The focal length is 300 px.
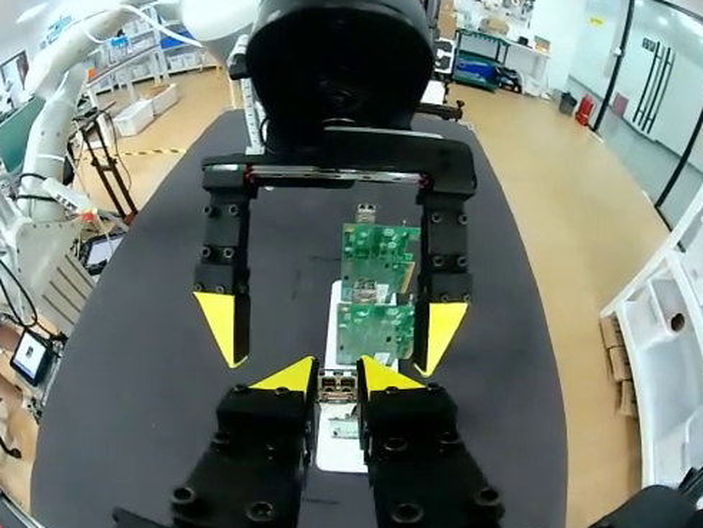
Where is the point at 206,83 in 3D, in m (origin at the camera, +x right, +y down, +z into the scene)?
(-1.832, -2.262, 3.009)

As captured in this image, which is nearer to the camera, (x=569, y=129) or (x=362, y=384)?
(x=362, y=384)

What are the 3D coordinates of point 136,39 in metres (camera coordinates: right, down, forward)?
(-3.518, -3.619, 2.924)

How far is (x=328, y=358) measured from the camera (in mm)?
318

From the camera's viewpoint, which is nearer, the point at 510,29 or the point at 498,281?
the point at 498,281

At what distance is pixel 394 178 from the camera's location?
140 millimetres

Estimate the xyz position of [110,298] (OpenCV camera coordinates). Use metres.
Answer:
(-0.360, 0.056, 0.347)

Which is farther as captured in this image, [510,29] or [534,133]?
[510,29]

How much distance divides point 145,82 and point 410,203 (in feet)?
17.02

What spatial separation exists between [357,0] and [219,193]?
0.11m

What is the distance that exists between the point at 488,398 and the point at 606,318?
1424 mm

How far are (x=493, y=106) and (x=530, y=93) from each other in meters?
1.31

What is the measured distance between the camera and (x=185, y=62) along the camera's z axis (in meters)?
3.37

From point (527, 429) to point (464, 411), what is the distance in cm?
8.5

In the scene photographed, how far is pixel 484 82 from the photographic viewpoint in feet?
9.74

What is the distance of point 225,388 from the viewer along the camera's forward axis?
0.29 m

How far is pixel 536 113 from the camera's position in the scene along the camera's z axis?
274.2 centimetres

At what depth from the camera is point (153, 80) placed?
10.828 feet

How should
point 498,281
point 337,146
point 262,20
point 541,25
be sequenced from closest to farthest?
point 262,20 < point 337,146 < point 498,281 < point 541,25

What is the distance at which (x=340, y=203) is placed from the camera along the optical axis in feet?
1.57

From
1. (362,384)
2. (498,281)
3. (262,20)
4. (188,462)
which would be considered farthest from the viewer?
(498,281)

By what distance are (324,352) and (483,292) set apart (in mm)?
223

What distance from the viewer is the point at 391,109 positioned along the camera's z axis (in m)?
0.11
